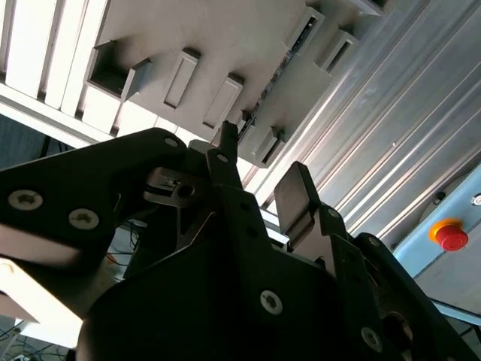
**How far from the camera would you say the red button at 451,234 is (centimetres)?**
Approximately 32.2 centimeters

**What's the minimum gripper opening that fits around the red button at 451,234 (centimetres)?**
Approximately 3.2 centimeters

